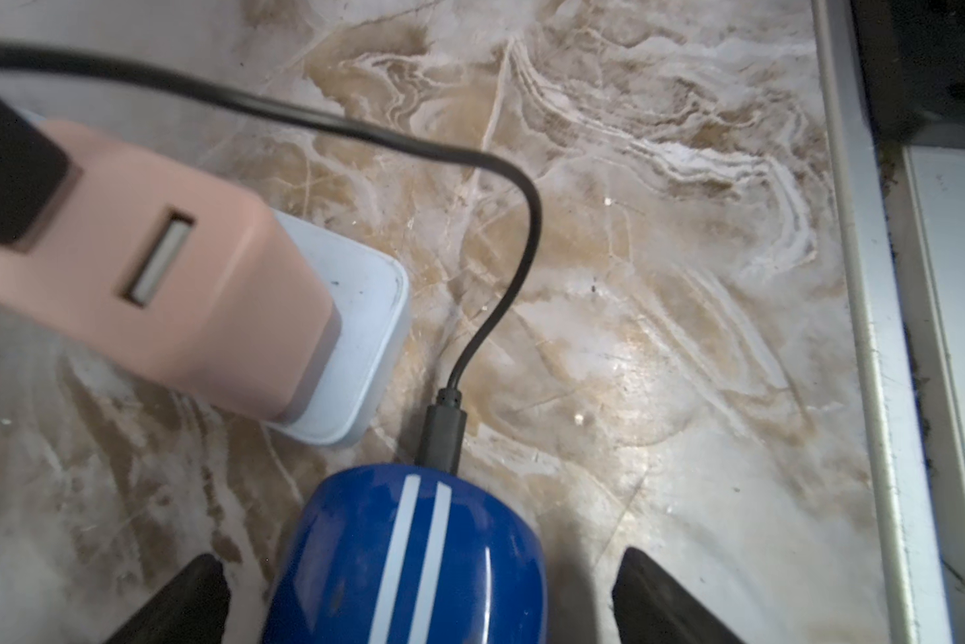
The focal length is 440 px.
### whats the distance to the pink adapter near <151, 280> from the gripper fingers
0.08 m

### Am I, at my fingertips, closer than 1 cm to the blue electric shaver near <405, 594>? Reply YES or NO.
NO

